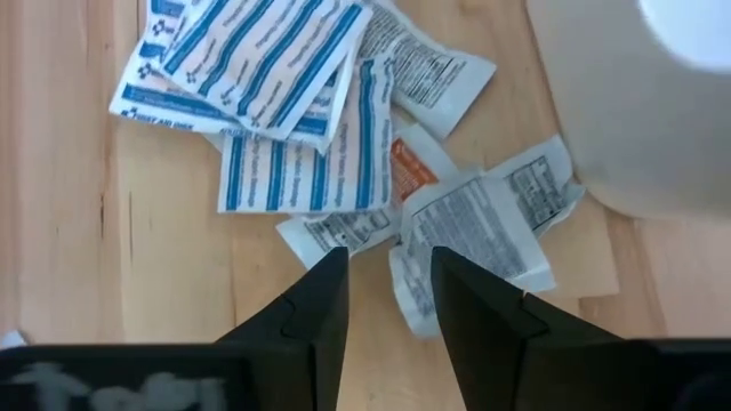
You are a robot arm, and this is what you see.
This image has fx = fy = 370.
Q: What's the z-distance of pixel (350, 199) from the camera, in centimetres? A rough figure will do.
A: 12 cm
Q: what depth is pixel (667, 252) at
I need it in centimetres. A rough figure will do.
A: 12 cm
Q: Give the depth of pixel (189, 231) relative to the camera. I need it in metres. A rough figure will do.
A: 0.14 m
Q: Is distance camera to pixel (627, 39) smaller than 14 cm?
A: yep
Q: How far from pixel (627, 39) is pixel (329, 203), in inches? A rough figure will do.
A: 4 in
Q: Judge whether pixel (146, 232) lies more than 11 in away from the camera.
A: nope
